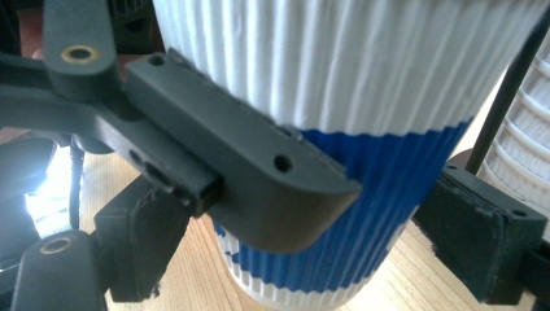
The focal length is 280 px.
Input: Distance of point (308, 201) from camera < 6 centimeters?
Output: yes
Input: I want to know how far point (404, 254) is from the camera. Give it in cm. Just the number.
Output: 16.8
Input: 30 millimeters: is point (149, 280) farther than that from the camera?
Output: yes
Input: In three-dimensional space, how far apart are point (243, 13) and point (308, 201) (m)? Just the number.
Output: 0.025
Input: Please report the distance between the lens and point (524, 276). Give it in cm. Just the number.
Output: 6.2
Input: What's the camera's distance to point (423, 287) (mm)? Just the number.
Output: 153
